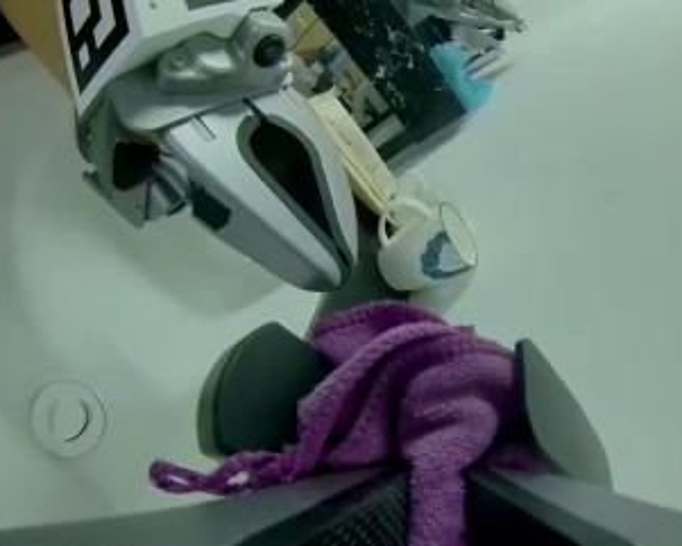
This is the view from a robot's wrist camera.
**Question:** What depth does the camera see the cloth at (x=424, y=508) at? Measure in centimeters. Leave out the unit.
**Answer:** 8.2

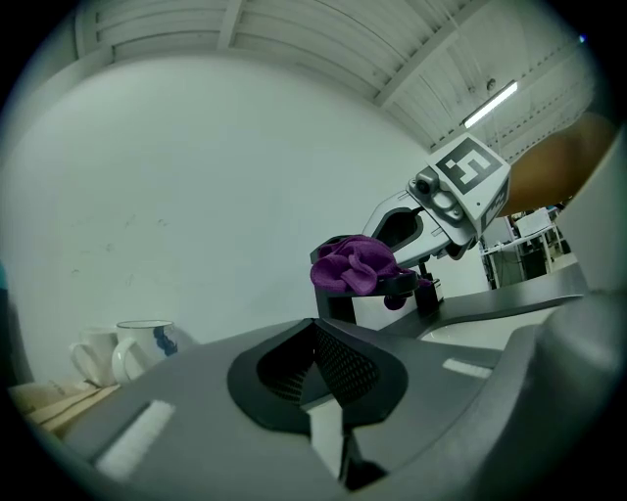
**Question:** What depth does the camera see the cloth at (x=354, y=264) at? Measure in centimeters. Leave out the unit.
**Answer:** 13.5

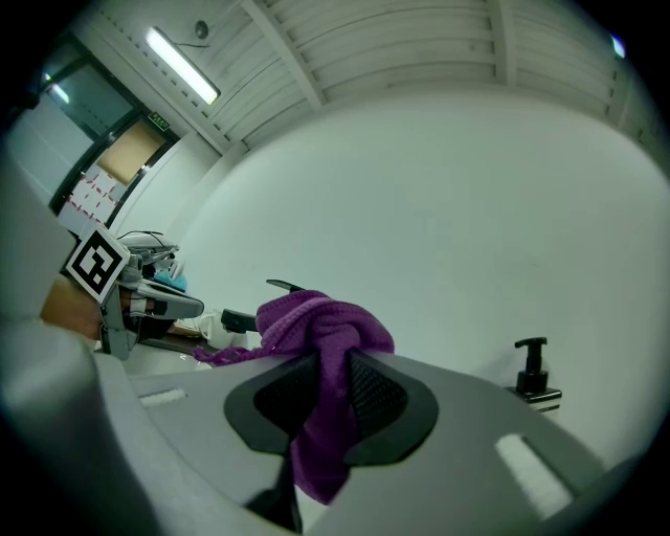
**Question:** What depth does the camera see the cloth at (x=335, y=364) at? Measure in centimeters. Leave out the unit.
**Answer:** 9.4

